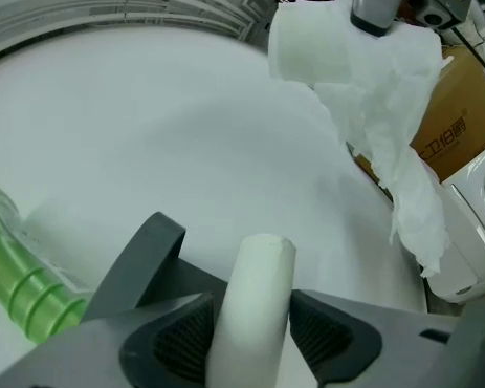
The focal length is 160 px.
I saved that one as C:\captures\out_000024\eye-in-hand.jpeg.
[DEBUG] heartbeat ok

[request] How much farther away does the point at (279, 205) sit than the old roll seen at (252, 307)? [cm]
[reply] Approx. 19.1 centimeters
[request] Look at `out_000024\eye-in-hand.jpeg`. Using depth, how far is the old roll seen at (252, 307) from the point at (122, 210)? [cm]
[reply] Approx. 16.8 centimeters
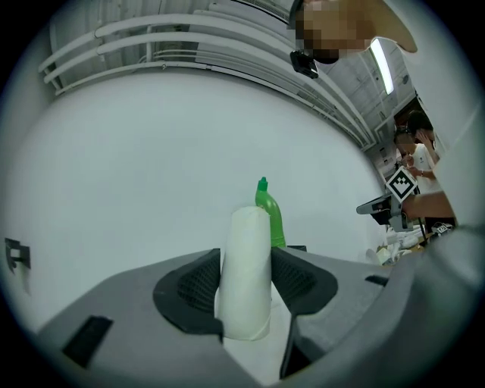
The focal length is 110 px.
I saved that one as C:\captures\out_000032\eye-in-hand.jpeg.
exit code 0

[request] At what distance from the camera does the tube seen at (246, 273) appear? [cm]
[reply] Approx. 9.3 centimeters
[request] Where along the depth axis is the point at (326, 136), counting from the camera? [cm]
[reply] Approx. 104.7 centimeters
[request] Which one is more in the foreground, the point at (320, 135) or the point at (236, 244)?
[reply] The point at (236, 244)
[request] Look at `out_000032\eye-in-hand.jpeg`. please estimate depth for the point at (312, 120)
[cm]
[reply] Approx. 107.5 centimeters
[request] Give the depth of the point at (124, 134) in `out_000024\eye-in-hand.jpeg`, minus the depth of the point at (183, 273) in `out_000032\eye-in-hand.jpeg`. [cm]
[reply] 15.2 centimeters
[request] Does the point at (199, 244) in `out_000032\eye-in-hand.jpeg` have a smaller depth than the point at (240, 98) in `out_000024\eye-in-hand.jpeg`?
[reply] Yes
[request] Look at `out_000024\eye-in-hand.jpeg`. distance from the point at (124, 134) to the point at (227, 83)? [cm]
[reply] Approx. 41.8 centimeters
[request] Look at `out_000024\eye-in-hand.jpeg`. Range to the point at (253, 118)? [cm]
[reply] Approx. 40.4 centimeters
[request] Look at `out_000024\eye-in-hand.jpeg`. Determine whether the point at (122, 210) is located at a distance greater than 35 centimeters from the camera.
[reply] No
